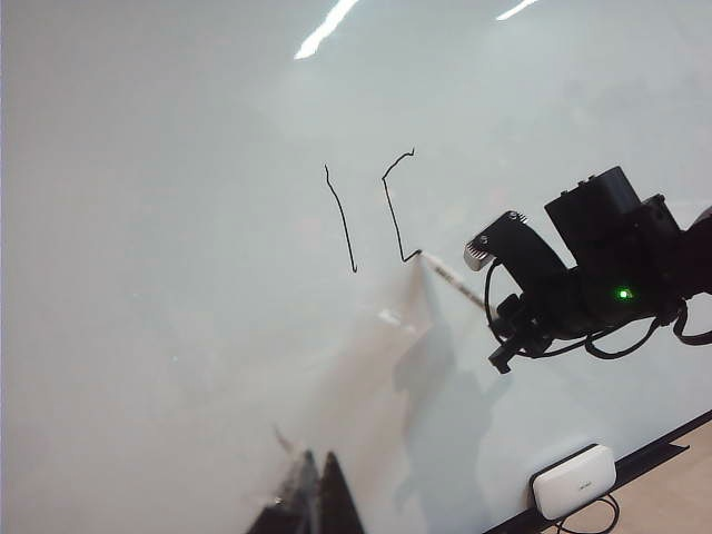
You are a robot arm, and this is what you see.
The spot at pixel (451, 445) — depth? [centimetres]
63.7 cm

How much further from the lens than the spot at pixel (417, 504) is the spot at pixel (664, 504)? [centimetres]
88.3 cm

Depth-wise, how much farther is the spot at pixel (660, 498) than the spot at pixel (584, 485)? [centimetres]
85.2 cm

Camera-to-spot at pixel (314, 435) range? [centimetres]
57.1 cm

Tell me how far into the scene the spot at pixel (604, 334) sits, measured from the camera. [centimetres]
42.1 cm

